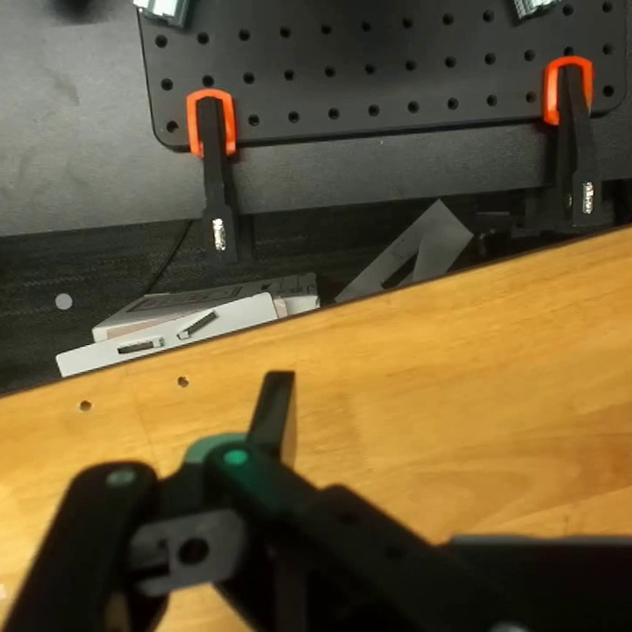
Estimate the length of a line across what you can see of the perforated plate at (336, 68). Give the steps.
True size ≈ 31.3 cm
Edges: (148, 78), (624, 43)
Size in pixels = √((624 − 148)² + (78 − 43)²) = 477 px
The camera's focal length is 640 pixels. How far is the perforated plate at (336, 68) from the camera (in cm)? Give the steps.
Depth = focal length × true size / size in pixels = 640 × 31.3 / 477 = 42.0 cm
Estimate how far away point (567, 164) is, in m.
0.422
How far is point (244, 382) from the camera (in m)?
0.534
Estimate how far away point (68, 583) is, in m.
0.085
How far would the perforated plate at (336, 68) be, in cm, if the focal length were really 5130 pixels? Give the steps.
Depth = focal length × true size / size in pixels = 5130 × 31.3 / 477 = 336.6 cm
